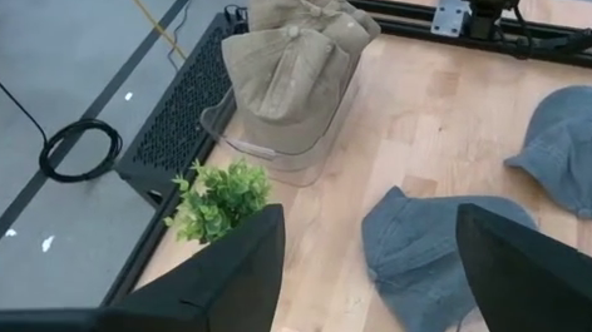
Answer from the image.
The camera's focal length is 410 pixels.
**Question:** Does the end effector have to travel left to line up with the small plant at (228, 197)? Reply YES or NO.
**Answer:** YES.

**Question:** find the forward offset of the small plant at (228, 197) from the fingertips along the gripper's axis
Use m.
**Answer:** 0.298

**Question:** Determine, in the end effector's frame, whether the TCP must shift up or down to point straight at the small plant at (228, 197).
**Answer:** down

